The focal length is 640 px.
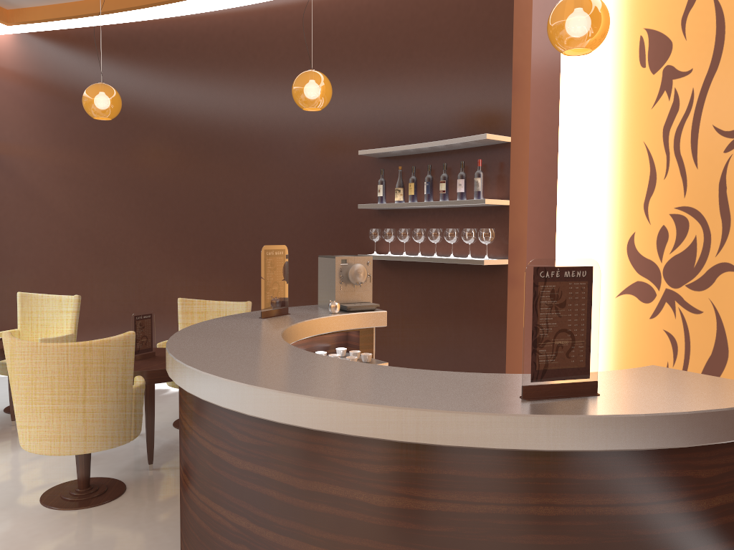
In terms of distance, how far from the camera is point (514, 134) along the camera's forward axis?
4.51 meters

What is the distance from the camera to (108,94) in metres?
5.04

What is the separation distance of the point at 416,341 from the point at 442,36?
8.04ft

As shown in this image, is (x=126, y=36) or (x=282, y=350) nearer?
(x=282, y=350)

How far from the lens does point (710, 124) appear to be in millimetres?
3976

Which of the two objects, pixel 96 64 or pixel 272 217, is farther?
pixel 96 64

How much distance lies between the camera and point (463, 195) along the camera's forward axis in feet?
15.4

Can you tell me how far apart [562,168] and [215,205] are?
3.40 m

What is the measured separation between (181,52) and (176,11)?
18.2 inches

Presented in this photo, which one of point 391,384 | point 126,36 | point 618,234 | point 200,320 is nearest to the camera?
point 391,384

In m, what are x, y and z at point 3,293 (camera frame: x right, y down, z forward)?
(-4.22, 0.22, 7.39)

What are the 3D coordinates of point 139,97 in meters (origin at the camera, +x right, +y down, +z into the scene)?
(-2.41, -1.88, 6.73)

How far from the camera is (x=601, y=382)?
2088 millimetres

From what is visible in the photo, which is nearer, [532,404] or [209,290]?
[532,404]

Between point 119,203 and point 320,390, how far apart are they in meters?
5.67

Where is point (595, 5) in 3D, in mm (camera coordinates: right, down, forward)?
(1091, -1289, 3037)

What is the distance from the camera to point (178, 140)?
6.60 m

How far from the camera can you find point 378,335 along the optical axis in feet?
18.2

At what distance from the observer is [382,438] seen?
5.89 feet

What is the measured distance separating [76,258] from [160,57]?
7.85ft

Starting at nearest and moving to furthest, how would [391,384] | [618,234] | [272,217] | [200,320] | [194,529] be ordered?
1. [391,384]
2. [194,529]
3. [618,234]
4. [200,320]
5. [272,217]

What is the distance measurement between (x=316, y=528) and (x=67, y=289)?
6.13 m

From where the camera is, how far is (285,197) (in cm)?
610
